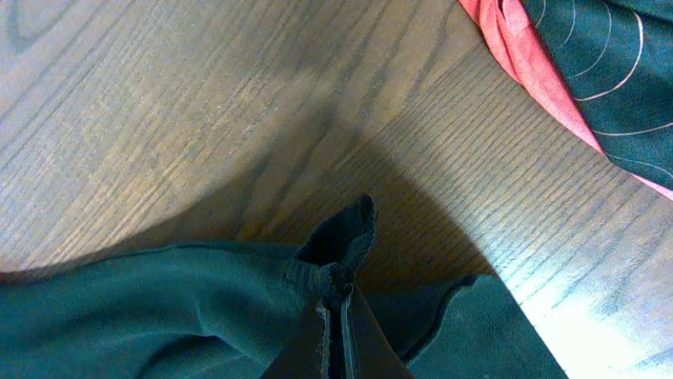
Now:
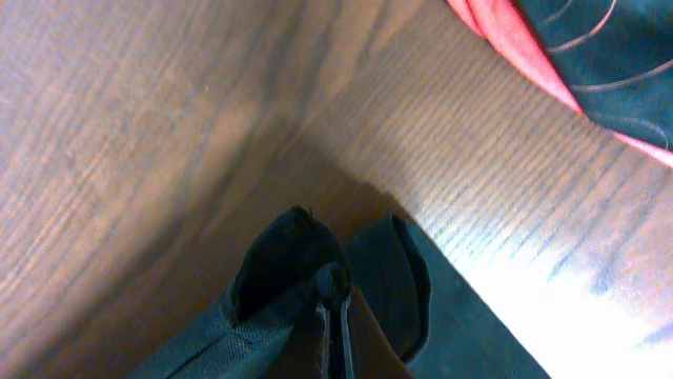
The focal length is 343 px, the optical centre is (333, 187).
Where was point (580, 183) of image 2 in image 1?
[598, 214]
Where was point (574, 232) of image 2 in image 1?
[590, 256]
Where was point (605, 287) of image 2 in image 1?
[615, 308]
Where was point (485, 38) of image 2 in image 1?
[521, 84]
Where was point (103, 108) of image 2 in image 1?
[186, 119]
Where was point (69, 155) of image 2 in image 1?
[154, 156]
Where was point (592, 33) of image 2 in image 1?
[615, 89]
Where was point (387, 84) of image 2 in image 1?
[432, 117]
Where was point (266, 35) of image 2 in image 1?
[331, 68]
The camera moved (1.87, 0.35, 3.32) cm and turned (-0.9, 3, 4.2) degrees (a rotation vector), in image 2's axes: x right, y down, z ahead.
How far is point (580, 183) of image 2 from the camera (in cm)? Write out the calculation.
Match in image 1: (598, 214)
Lens distortion: small
With the camera's turn undone = (598, 214) rotated by (0.9, -3, -4.2) degrees = (571, 190)
Disparity in x = 571 - 580 = -9 px, too small to triangulate
Depth ≈ 17.7 cm
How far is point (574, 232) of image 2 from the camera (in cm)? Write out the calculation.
Match in image 1: (590, 256)
Lens distortion: small
With the camera's turn undone = (590, 256) rotated by (0.9, -3, -4.2) degrees = (566, 230)
Disparity in x = 566 - 574 = -8 px, too small to triangulate
Depth ≈ 18.1 cm
